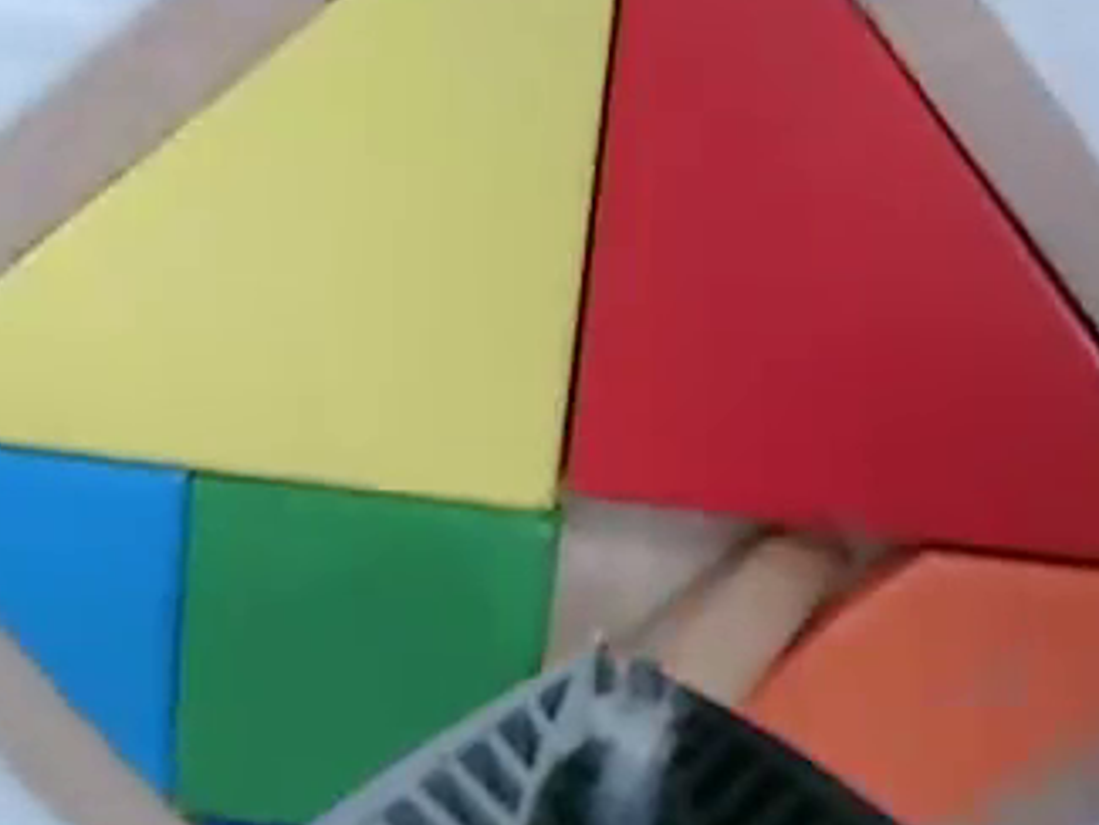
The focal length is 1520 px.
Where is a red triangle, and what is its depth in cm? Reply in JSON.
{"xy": [806, 268], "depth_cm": 14.6}
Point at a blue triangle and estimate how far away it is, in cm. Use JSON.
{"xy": [42, 576], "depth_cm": 15.1}
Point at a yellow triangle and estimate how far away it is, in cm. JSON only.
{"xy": [299, 234], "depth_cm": 14.5}
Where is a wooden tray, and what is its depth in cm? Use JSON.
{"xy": [180, 45], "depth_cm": 14.5}
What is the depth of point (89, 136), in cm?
14.6
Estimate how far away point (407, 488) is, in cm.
14.9
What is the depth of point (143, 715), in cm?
15.4
